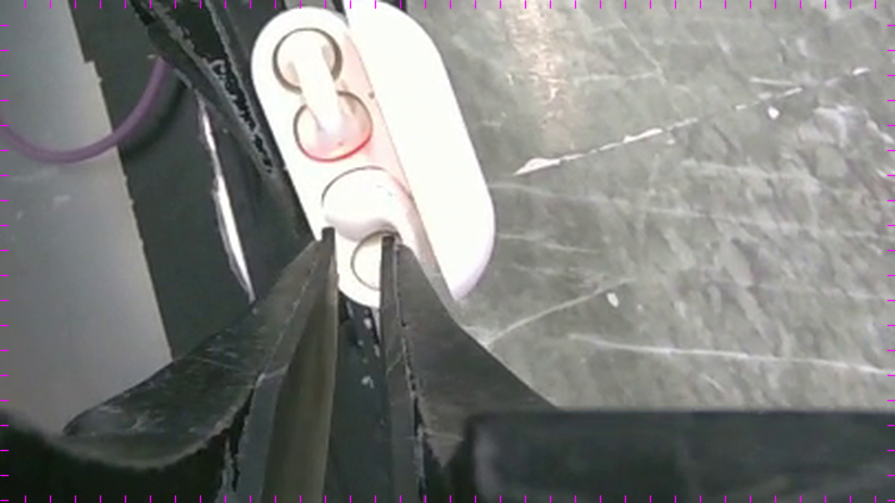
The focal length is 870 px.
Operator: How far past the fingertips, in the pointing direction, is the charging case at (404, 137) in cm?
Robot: Around 3.3cm.
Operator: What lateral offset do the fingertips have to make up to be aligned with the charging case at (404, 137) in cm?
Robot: Right by 0.9cm.
